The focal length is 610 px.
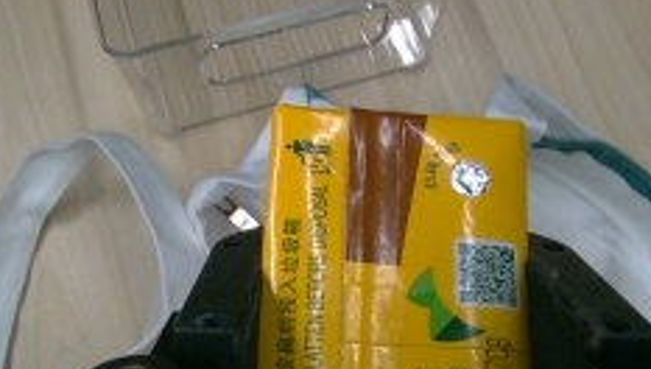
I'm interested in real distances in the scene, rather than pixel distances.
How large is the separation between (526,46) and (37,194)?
26.3cm

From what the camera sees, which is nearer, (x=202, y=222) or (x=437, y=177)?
(x=437, y=177)

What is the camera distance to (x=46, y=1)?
339 millimetres

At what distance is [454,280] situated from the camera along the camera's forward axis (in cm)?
7.4

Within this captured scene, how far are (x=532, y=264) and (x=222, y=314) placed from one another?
39 millimetres

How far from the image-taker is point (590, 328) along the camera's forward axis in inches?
2.48

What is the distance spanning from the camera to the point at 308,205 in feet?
0.254

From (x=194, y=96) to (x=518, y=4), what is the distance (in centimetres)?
18.7

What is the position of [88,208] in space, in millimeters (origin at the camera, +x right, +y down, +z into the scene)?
(-116, 12, 298)

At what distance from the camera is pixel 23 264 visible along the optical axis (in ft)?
0.932

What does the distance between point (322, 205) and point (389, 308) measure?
16 mm

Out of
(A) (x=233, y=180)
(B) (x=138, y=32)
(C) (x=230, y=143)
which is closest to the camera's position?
(A) (x=233, y=180)

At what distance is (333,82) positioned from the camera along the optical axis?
32.5cm

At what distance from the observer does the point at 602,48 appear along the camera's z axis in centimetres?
34.1

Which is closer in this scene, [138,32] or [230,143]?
[230,143]

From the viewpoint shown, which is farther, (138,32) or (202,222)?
(138,32)

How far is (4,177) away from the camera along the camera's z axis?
0.991ft

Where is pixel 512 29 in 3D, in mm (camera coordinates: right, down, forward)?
(103, -85, 342)

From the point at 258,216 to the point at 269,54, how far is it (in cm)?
10.1

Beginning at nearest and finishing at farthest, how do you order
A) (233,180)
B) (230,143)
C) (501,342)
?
(501,342), (233,180), (230,143)

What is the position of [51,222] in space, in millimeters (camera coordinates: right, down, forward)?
(-133, 19, 295)

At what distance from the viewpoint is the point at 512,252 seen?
7.7cm
